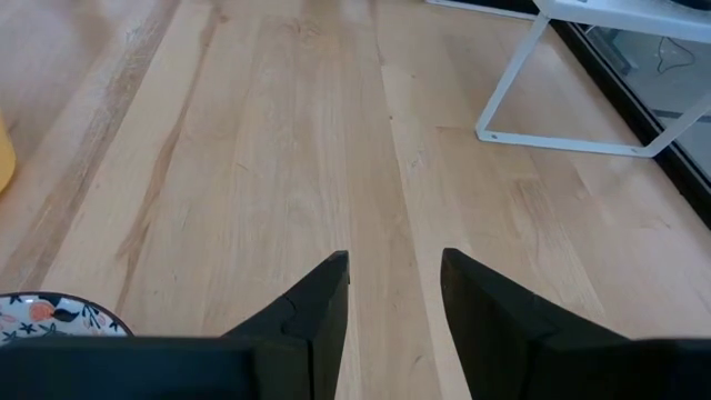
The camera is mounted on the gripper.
You're trying to reach the yellow bowl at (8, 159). Move left or right?
Left

By how much should the gripper move forward to bring its tips level with the yellow bowl? Round it. Spell it out.
Fourteen centimetres

